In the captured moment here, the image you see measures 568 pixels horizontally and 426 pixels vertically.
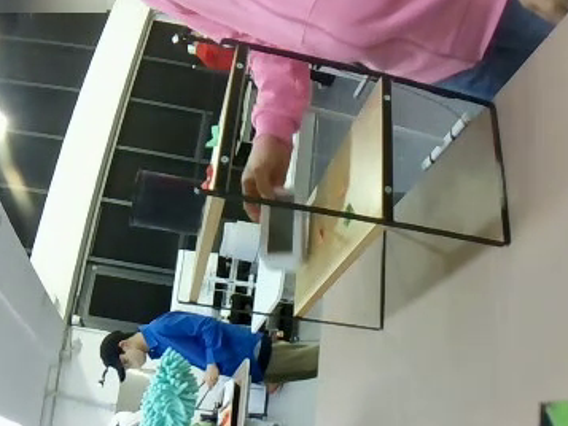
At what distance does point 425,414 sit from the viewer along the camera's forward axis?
746mm

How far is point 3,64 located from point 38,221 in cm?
167.9

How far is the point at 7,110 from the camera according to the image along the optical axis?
16.681 ft

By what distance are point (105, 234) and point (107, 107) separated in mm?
1198

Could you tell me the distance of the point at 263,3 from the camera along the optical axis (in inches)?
30.18

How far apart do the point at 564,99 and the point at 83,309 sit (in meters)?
4.857

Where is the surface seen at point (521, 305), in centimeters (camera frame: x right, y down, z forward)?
(25.1, 9.5, 57.3)

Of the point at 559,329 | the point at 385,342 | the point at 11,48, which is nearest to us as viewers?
the point at 559,329

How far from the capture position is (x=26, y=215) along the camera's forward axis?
490.2 cm

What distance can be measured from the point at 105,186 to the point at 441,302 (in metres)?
4.776

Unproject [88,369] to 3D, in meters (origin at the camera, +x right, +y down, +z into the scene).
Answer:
(-1.696, 1.320, 4.679)

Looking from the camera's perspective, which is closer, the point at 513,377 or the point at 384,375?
the point at 513,377

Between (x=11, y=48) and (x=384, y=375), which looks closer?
(x=384, y=375)

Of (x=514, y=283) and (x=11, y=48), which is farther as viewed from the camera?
(x=11, y=48)

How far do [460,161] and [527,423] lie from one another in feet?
1.345

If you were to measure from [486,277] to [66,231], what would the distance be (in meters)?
4.770

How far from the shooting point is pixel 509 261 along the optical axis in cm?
61.6

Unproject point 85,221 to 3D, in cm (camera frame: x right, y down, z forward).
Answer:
(-176.4, 5.6, 495.5)

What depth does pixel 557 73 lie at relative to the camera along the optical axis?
582 millimetres

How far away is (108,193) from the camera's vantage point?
5.155m

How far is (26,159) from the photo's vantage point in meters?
5.014

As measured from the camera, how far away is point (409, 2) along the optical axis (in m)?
0.733

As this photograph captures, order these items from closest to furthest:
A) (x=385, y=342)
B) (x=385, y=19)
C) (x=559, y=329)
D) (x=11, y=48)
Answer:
(x=559, y=329) < (x=385, y=19) < (x=385, y=342) < (x=11, y=48)
